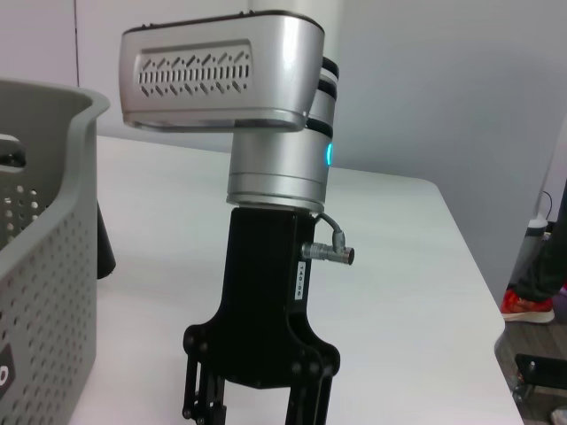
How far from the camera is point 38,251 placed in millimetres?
259

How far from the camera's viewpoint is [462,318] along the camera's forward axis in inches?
19.73

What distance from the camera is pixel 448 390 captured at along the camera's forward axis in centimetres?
40.8

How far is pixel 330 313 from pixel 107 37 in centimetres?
57.8

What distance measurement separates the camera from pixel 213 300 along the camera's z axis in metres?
0.478

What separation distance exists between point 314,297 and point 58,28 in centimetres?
60.1

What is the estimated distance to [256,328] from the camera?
0.260 m

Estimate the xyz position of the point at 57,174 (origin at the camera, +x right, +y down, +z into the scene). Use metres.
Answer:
(-0.149, -0.028, 0.368)

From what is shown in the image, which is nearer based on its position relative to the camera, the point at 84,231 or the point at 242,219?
the point at 242,219

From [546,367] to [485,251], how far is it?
658mm

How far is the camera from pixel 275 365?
0.836ft

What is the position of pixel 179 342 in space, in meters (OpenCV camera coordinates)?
(-0.076, 0.098, 0.421)

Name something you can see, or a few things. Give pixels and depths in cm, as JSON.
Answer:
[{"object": "bin wall", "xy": [44, 266], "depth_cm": 26.8}]

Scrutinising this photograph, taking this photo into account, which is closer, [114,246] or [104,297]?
[104,297]

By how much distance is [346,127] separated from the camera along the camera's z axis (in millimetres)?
858

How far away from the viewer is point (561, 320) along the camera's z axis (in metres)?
1.861

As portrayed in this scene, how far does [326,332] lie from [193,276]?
13.9 centimetres

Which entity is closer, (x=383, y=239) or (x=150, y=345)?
(x=150, y=345)
